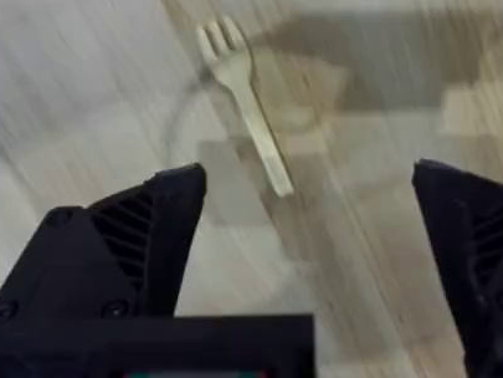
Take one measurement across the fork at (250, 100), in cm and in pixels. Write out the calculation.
Real span ≈ 10.9 cm
Endpoints: (211, 22), (293, 186)
Span in pixels = √((293 − 211)² + (186 − 22)²) = 183 px
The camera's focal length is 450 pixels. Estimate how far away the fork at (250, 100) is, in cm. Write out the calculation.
Depth = focal length × real span ÷ span in pixels = 450 × 10.9 ÷ 183 = 26.8 cm
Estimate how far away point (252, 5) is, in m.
0.255
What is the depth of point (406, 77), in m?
0.269
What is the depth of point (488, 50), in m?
0.264
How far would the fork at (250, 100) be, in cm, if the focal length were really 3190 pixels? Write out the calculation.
Depth = focal length × real span ÷ span in pixels = 3190 × 10.9 ÷ 183 = 190.0 cm
